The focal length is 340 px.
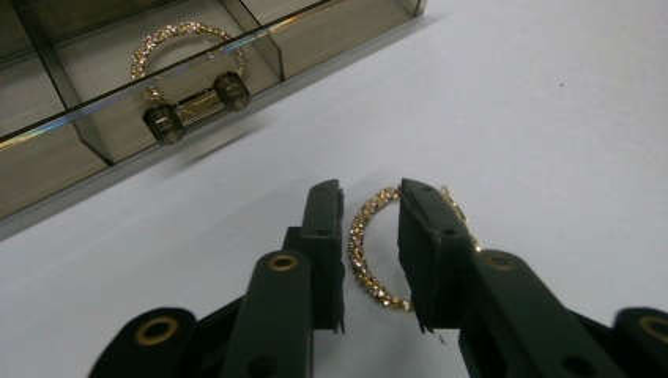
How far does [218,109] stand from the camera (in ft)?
0.402

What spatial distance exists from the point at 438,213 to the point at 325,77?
0.299 ft

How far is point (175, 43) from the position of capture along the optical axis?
5.85 inches

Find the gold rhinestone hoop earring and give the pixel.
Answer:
(364, 252)

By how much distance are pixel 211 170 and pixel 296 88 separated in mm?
49

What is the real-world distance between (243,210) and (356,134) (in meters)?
0.053

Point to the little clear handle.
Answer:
[197, 107]

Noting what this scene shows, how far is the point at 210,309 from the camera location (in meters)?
0.107

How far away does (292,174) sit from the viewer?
0.128m

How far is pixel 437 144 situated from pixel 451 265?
7.5 cm

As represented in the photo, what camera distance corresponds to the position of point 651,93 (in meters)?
0.153

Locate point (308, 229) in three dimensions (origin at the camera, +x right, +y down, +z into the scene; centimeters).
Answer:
(-0.6, 0.9, 7.5)

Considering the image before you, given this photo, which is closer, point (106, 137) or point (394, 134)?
point (106, 137)

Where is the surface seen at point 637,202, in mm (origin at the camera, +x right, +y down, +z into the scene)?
(116, 5, 129)

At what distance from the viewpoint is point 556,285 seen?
0.115 m

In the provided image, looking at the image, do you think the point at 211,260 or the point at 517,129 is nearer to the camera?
the point at 211,260

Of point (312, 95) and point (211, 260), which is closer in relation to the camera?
point (211, 260)

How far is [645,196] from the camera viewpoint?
131 millimetres

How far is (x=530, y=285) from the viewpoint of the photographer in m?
0.061
